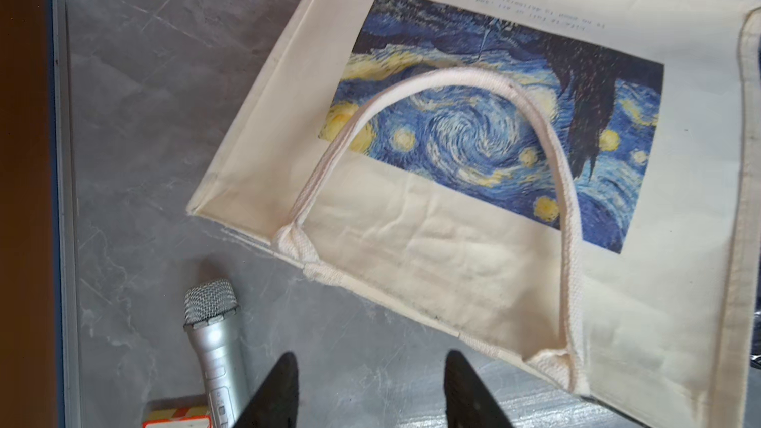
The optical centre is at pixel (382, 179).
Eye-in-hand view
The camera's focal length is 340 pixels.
Input: Estimate the silver microphone's position minus the fingertip point, component-wise along the camera axes x forward, y right, z down, in cm.
Output: (20.4, -14.3, 8.0)
